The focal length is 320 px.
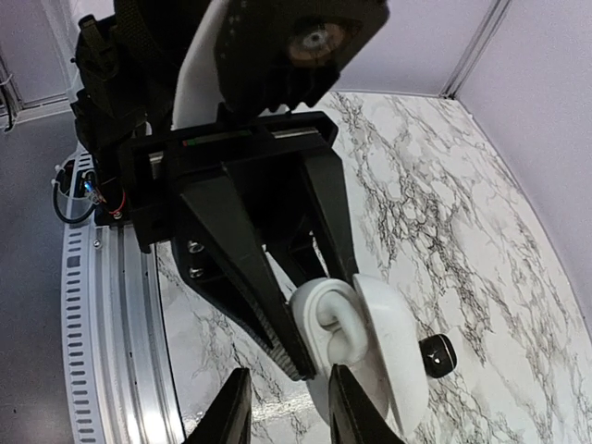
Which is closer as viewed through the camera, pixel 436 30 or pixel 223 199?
pixel 223 199

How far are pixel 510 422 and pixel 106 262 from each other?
0.58 m

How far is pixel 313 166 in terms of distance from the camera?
0.414ft

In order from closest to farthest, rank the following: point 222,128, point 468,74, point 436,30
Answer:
1. point 222,128
2. point 436,30
3. point 468,74

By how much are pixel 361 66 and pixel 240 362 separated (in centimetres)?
61.4

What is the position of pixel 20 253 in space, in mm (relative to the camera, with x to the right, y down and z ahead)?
(-356, 46, 319)

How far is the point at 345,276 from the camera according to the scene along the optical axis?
114 mm

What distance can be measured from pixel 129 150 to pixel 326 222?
0.263 feet

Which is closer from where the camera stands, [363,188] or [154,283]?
[154,283]

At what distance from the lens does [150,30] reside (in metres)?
0.13

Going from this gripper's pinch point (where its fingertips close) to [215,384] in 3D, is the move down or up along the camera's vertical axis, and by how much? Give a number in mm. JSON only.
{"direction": "down", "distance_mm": 120}

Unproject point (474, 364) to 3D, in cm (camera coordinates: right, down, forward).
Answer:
(25.2, 19.7, 35.1)

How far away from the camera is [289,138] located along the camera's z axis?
5.26 inches

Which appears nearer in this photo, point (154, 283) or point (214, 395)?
point (214, 395)

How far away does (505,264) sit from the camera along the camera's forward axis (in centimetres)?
45.1

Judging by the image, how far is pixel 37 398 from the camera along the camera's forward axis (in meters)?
0.24

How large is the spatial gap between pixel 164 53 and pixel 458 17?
28.08 inches

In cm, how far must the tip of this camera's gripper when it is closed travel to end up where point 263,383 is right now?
24.7

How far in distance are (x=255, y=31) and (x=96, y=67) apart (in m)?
0.18

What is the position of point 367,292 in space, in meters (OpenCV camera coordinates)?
(0.024, 0.023, 0.095)

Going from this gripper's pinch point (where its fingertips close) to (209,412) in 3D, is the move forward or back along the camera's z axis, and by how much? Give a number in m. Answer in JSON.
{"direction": "back", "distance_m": 0.027}

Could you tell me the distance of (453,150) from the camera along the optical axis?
0.58 metres

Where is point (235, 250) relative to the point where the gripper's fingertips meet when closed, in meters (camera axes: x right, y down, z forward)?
(-0.018, -0.042, 0.009)

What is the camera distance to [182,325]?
32.4 cm

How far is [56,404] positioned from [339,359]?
0.35 m

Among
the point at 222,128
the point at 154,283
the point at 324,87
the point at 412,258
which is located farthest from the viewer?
the point at 412,258

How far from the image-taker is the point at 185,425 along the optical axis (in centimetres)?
26.7
